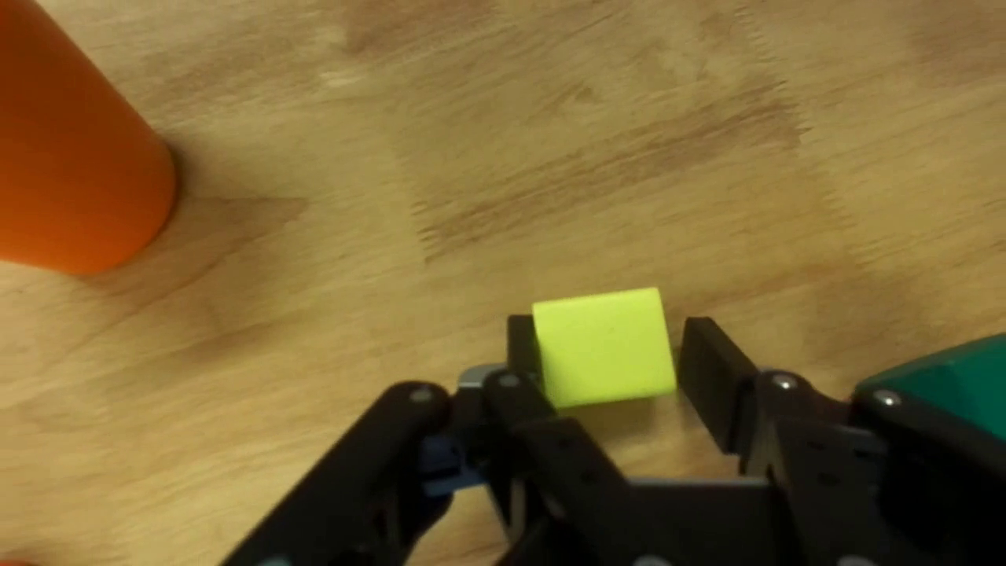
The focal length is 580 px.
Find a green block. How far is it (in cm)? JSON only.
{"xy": [602, 331], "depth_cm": 15.1}
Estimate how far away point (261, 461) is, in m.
0.175
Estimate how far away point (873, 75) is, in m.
0.196
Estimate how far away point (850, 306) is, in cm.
17.7
